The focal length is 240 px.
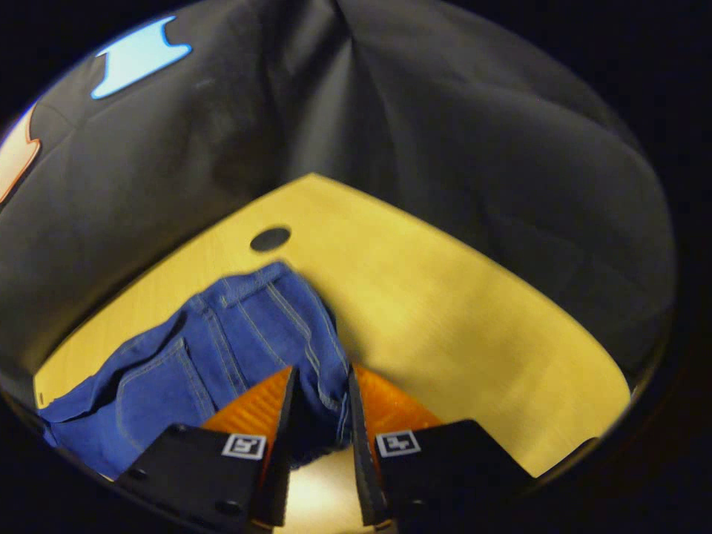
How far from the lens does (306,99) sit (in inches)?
12.87

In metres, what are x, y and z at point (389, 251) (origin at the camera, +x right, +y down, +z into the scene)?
(0.036, -0.019, 0.250)

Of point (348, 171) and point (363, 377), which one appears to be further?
point (348, 171)

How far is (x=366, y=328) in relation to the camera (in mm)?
187

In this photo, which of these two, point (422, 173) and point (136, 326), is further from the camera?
point (422, 173)

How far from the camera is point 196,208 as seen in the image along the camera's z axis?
29.5 cm

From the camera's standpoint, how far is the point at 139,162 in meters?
0.18

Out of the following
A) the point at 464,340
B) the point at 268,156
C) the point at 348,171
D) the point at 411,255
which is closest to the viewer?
the point at 464,340

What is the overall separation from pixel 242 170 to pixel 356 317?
31.9cm

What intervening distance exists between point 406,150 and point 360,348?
1.575ft

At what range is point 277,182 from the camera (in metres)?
0.39

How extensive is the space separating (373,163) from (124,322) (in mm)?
600

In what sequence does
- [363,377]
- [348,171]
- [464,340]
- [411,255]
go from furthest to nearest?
[348,171] > [411,255] > [464,340] > [363,377]

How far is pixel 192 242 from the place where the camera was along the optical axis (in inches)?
12.37

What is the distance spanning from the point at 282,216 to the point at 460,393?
1.080 feet

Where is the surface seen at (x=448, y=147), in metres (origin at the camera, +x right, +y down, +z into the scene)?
(0.199, -0.276, 0.404)

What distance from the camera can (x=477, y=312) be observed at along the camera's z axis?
0.610ft

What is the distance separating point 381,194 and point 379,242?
14.01 inches

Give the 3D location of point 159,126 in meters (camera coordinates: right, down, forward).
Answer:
(-0.248, -0.220, 0.174)

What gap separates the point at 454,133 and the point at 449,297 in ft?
1.28

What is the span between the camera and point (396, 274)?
225mm

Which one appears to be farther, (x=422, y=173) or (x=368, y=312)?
(x=422, y=173)

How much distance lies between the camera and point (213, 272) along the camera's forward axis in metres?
0.26
